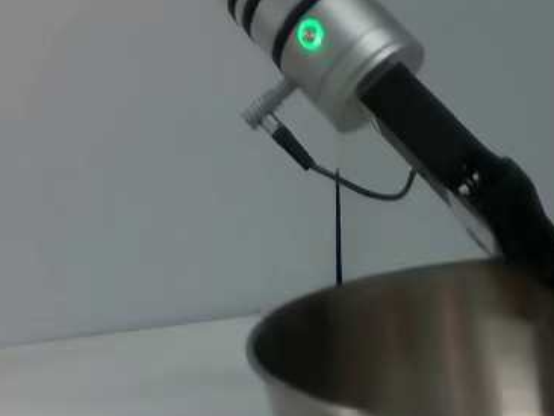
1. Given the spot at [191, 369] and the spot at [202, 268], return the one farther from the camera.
That's the spot at [202, 268].
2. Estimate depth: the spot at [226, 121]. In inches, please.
I'd say 36.3 inches.
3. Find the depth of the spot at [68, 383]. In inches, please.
The camera is 27.0 inches from the spot at [68, 383].
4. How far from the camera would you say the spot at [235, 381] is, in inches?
That's 27.0 inches.
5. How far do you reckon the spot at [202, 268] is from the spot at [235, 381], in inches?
roughly 9.9 inches
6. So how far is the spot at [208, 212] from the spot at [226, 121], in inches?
It comes to 3.6 inches.
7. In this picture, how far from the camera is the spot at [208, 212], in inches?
Approximately 36.2 inches.
